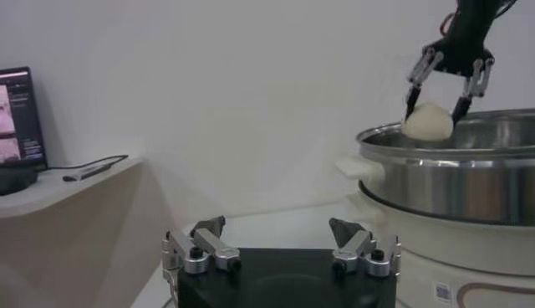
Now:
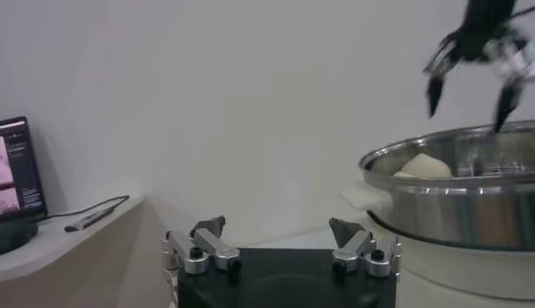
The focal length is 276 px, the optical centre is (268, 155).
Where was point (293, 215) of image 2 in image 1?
[288, 189]
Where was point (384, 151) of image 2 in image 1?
[384, 129]
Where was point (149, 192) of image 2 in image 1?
[148, 153]
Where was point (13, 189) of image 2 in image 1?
[15, 139]
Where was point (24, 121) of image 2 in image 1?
[27, 72]
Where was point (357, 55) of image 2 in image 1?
[368, 33]
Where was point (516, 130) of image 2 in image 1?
[519, 118]
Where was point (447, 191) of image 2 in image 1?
[440, 163]
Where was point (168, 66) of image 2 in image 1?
[175, 28]
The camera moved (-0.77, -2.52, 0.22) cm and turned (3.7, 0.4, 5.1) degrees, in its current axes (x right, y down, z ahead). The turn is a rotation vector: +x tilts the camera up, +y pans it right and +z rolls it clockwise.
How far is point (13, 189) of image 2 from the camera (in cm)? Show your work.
Same point in image 1: (15, 139)
Lens distortion: small
With the camera's turn undone = (15, 139) rotated by (-3.7, -0.4, -5.1) degrees = (12, 180)
Shift in y = 180 - 189 = -9 px, too small to triangulate
Depth by eye ≈ 68.5 cm
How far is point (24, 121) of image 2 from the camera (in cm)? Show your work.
Same point in image 1: (27, 72)
Lens distortion: small
With the camera's turn undone = (27, 72) rotated by (-3.7, -0.4, -5.1) degrees = (22, 112)
Shift in y = 112 - 121 = -9 px, too small to triangulate
Depth by eye ≈ 69.0 cm
